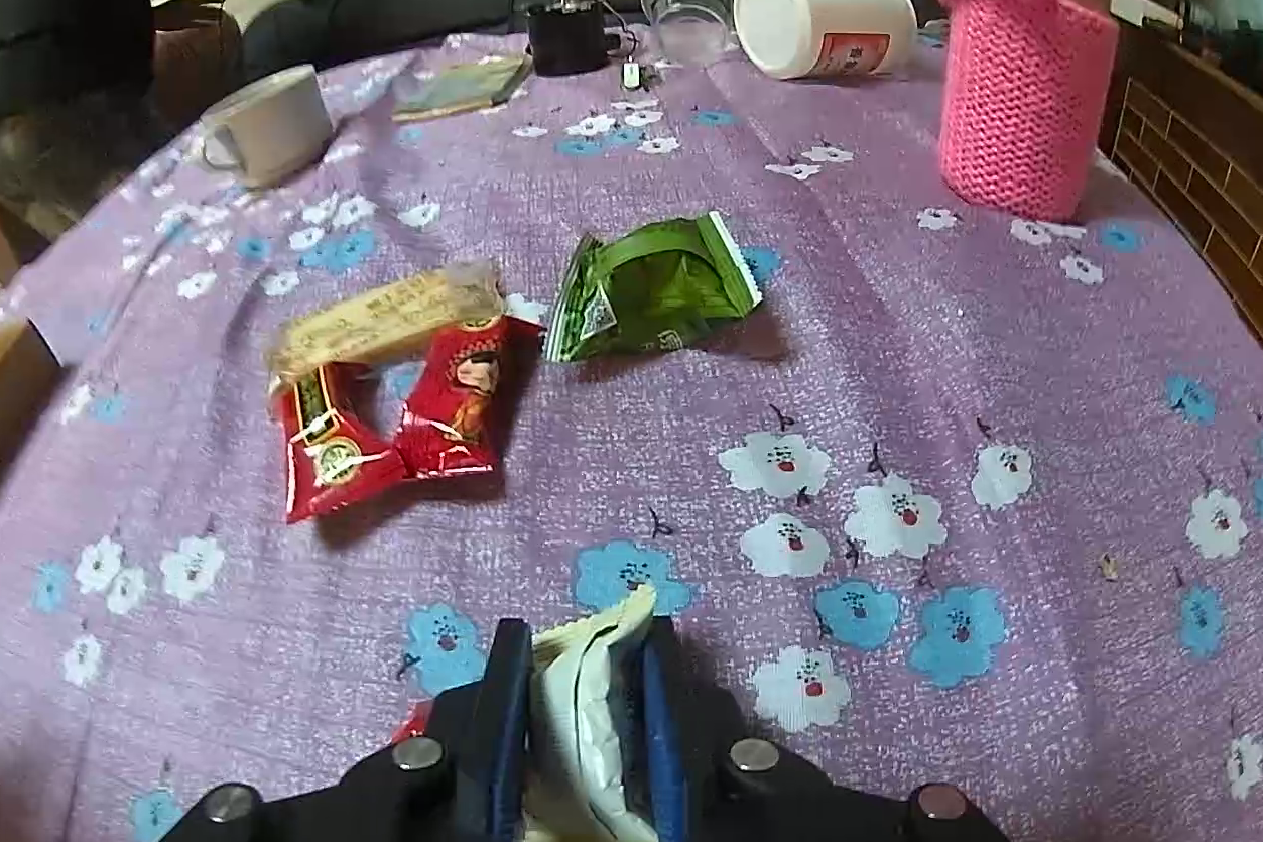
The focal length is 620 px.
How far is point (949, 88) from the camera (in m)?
0.20
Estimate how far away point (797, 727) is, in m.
0.11
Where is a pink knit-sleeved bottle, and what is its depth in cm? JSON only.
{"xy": [1023, 84], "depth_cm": 15.9}
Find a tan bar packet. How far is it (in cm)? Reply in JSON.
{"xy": [390, 317], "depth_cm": 20.2}
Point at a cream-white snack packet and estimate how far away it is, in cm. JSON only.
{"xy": [586, 754], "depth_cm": 10.0}
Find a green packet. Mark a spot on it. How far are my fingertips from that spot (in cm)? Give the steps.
Where the fingertips would meet: pixel (586, 654), depth ≈ 12.9 cm
Green packet: pixel (651, 291), depth ≈ 17.0 cm
Forward = object depth - fingertip depth = 17.0 - 12.9 = 4.1 cm
Right of the fingertips ≈ 1.9 cm
Down from the fingertips ≈ -9.1 cm
Straight-line distance = sqrt(forward^2 + right^2 + down^2) = sqrt(4.1^2 + 1.9^2 + (-9.1)^2) = 10.2 cm
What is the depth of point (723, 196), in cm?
23.4
